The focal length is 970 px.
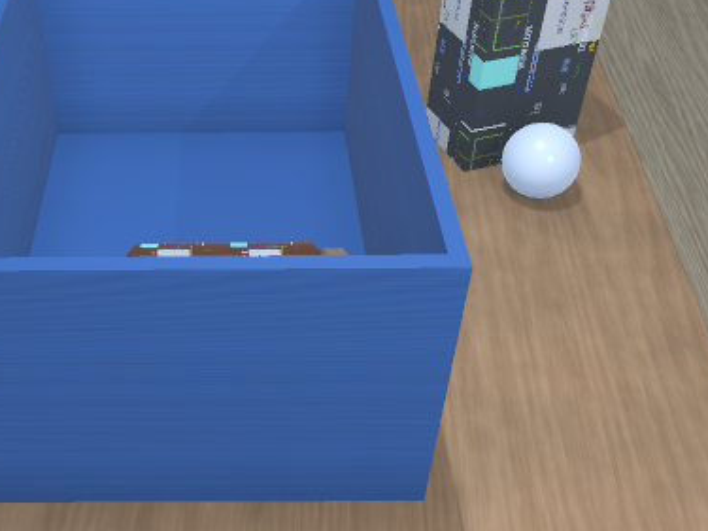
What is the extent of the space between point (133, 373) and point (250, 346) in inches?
2.34

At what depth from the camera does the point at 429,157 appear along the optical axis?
0.501 metres

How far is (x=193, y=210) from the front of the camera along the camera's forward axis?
72.6cm

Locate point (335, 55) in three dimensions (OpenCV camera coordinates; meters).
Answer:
(-0.016, -0.166, 0.776)

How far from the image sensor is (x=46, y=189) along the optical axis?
0.733 metres

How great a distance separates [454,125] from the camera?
792 mm

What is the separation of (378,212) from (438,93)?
0.652ft

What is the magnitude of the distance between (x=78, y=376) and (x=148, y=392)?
35mm

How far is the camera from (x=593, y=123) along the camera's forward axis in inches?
33.99

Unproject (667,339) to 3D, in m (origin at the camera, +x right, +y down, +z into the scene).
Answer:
(0.201, 0.048, 0.664)

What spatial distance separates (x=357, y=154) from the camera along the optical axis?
2.429ft

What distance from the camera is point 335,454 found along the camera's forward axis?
1.687ft

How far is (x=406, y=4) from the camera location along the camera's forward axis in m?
1.021
